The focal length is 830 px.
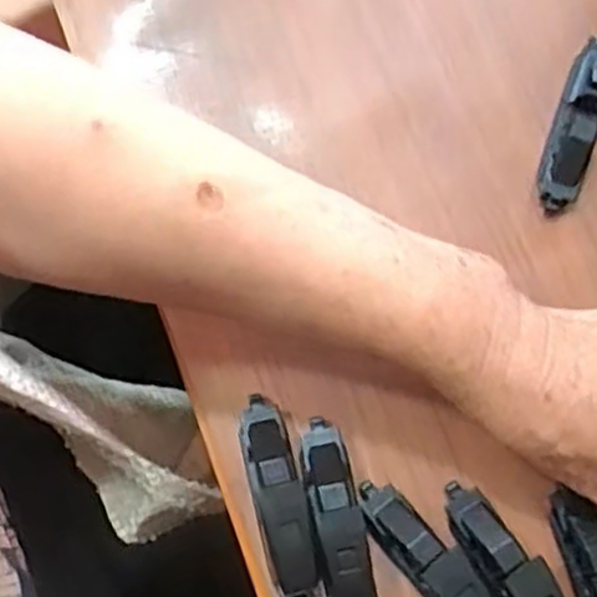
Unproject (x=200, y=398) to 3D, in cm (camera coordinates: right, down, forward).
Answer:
(-4.1, 4.2, 34.3)

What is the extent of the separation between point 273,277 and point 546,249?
0.151 metres

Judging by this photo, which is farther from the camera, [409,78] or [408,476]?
[409,78]

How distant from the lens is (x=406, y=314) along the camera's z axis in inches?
10.90

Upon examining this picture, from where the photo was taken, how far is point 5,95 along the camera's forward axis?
0.785ft

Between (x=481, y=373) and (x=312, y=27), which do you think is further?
(x=312, y=27)

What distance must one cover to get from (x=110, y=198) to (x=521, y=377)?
0.150 m

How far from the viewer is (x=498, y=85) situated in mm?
383

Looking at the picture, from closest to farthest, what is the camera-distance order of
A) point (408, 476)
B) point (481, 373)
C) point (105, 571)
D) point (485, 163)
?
1. point (481, 373)
2. point (408, 476)
3. point (485, 163)
4. point (105, 571)

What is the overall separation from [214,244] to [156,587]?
324 mm

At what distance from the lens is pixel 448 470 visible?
336mm

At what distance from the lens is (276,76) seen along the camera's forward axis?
0.385 metres

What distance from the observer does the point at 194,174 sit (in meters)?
0.260

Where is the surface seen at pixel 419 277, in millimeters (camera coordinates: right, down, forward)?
(41, -7, 282)

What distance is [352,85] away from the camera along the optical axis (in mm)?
383

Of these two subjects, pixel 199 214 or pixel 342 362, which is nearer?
pixel 199 214

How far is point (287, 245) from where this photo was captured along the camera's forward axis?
0.270 meters

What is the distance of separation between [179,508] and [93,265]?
0.151m

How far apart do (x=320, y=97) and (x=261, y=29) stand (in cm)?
4.2

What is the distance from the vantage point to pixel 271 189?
10.80 inches

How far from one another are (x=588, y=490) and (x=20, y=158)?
8.93 inches

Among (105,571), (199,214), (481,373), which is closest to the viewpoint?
(199,214)

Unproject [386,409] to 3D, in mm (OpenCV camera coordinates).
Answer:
(36, 46, 343)
